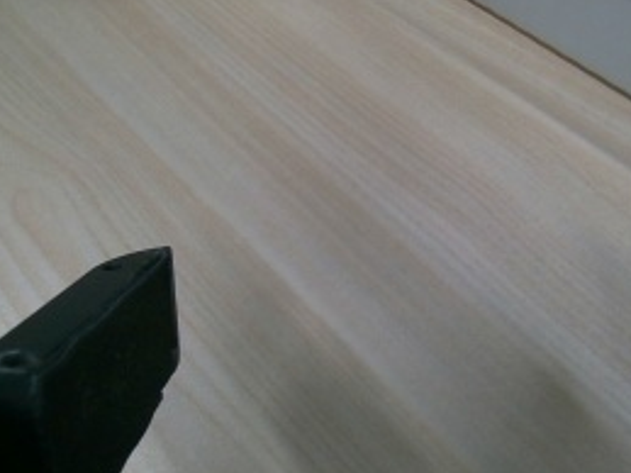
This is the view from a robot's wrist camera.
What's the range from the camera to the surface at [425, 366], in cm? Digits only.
12.0

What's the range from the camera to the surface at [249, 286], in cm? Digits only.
13.4

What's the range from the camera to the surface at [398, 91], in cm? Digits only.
15.2

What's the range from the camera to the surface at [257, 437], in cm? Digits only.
11.9

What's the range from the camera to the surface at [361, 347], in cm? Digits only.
12.4

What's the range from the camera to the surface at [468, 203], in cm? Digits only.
13.5

